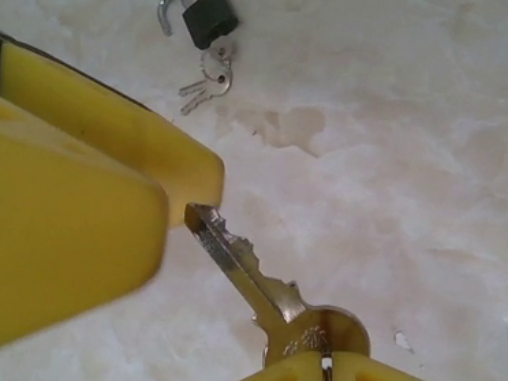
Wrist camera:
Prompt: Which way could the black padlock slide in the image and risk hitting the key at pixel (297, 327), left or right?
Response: right

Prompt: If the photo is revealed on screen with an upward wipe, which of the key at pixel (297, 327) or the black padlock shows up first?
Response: the key

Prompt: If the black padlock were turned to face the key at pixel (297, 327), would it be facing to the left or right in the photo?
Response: right

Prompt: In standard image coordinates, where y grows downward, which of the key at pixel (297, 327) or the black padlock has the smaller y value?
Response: the black padlock

